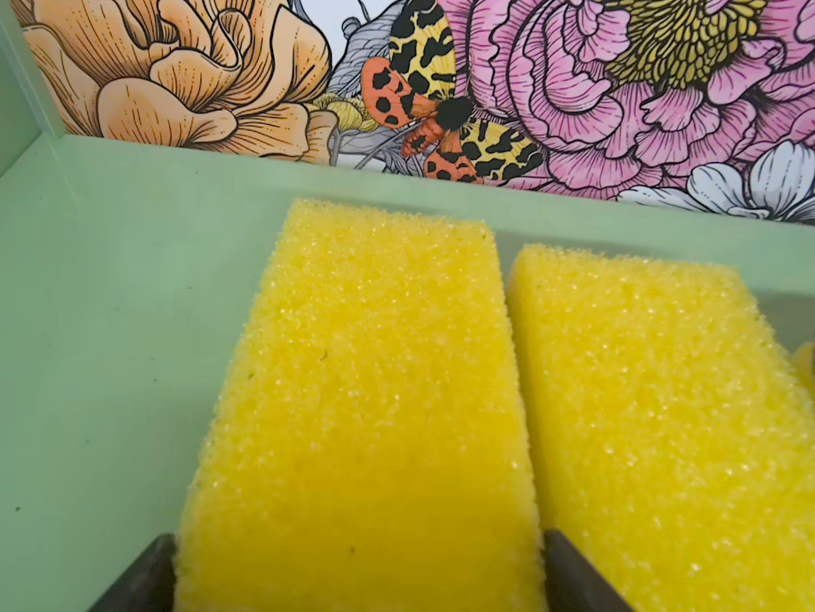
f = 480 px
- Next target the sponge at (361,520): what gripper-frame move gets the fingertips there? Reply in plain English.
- My fingers reach the sponge at (361,520) once I move 0.1 cm right, 1.1 cm up and 0.1 cm forward.
